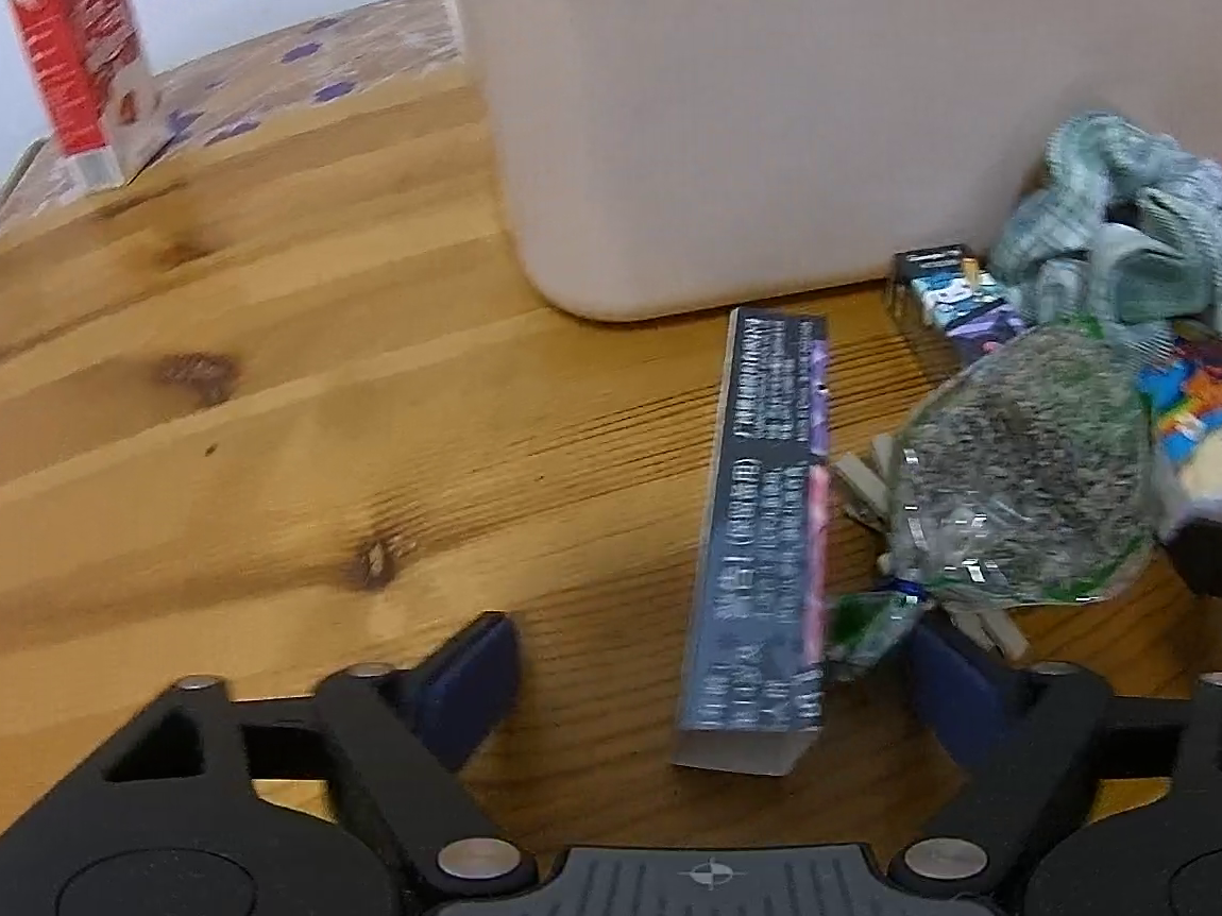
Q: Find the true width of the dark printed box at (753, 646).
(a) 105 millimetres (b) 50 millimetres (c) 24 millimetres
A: c
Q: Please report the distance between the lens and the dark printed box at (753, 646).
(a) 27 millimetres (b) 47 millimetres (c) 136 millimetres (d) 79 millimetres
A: c
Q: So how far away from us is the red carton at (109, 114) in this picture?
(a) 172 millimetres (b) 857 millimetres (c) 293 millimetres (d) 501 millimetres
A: c
